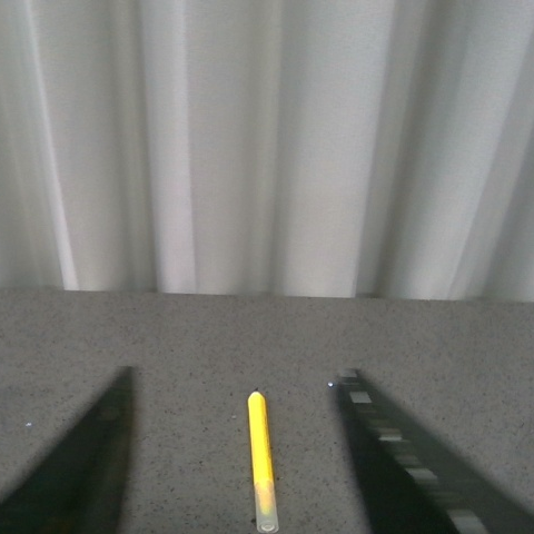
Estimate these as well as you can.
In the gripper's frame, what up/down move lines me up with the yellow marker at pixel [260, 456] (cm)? 24.9 cm down
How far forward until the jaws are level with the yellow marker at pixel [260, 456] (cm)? 18.9 cm
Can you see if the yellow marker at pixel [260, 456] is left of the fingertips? nope
